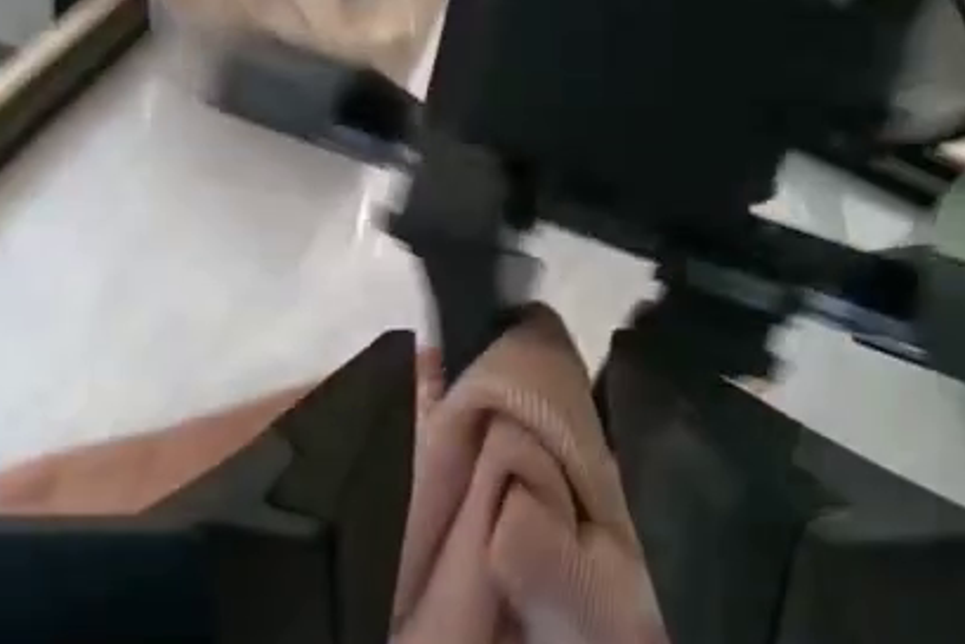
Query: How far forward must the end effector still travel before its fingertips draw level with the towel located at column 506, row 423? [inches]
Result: 1.3 in
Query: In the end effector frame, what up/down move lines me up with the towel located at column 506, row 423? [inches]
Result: Down by 1.2 in
